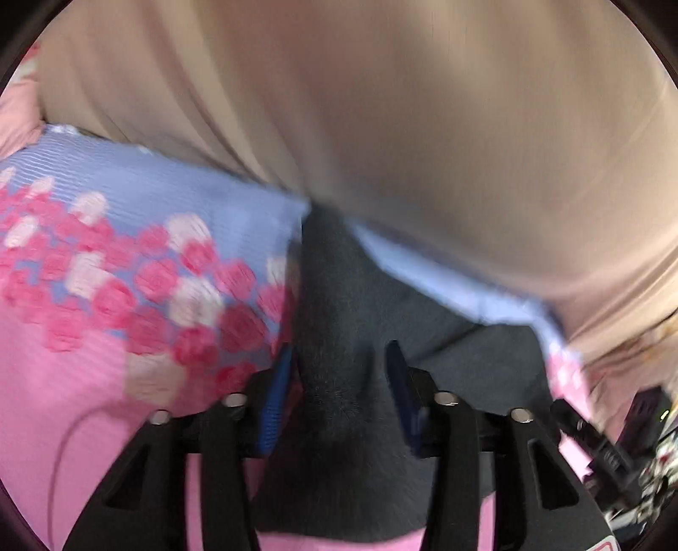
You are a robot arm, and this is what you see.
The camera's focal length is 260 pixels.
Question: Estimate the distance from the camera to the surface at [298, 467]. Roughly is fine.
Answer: From where the picture was taken, the surface at [298, 467] is about 12 cm away.

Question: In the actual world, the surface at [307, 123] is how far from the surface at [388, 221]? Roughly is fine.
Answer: As the crow flies, the surface at [307, 123] to the surface at [388, 221] is 13 cm.

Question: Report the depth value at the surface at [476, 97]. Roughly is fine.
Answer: The estimated depth of the surface at [476, 97] from the camera is 11 cm.

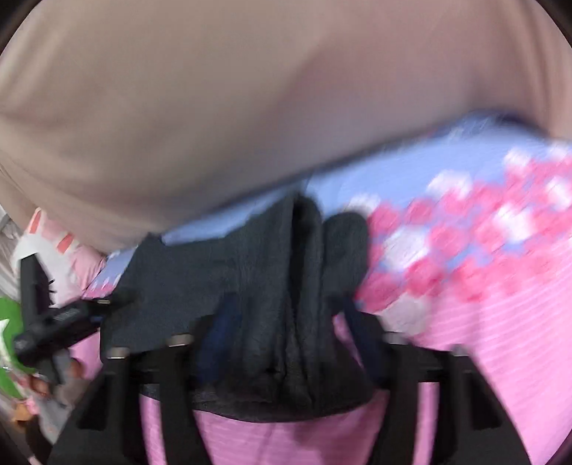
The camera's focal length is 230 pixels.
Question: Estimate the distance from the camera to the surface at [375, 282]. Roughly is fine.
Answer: From where the picture was taken, the surface at [375, 282] is about 16 cm away.

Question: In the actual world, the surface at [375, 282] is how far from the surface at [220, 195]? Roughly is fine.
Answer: As the crow flies, the surface at [375, 282] to the surface at [220, 195] is 22 cm.

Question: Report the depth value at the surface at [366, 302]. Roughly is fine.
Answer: The estimated depth of the surface at [366, 302] from the camera is 15 cm.

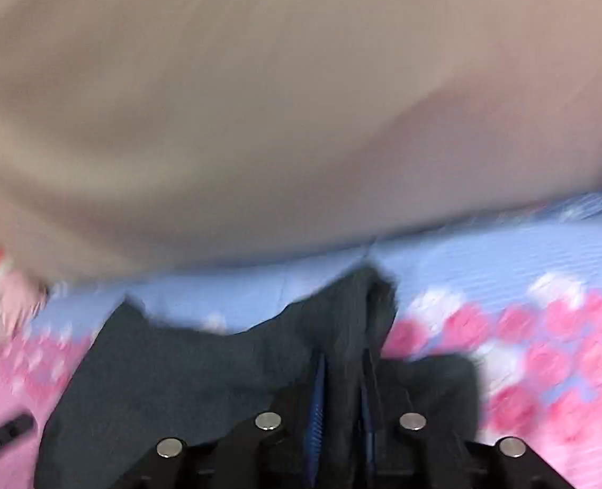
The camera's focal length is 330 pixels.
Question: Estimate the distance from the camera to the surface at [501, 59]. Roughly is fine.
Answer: From where the picture was taken, the surface at [501, 59] is about 13 cm away.

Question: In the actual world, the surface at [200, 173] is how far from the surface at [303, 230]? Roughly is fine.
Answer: As the crow flies, the surface at [200, 173] to the surface at [303, 230] is 9 cm.

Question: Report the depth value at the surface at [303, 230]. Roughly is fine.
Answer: The estimated depth of the surface at [303, 230] from the camera is 26 cm.

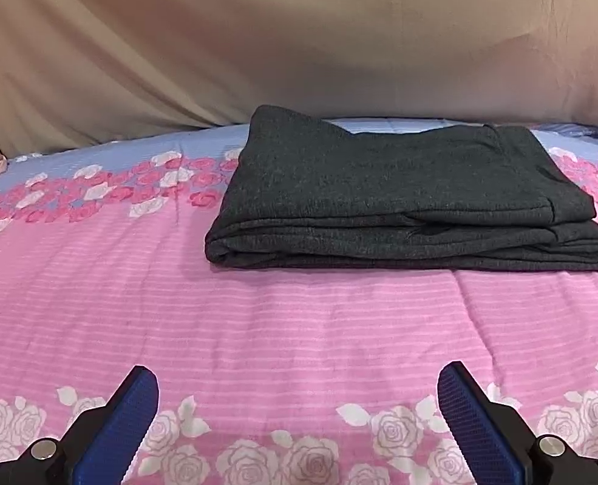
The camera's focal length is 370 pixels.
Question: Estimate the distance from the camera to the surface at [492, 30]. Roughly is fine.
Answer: From where the picture was taken, the surface at [492, 30] is about 33 cm away.

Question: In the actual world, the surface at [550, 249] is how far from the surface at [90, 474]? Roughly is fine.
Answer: As the crow flies, the surface at [550, 249] to the surface at [90, 474] is 28 cm.

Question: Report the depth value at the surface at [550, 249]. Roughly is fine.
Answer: The estimated depth of the surface at [550, 249] from the camera is 22 cm.

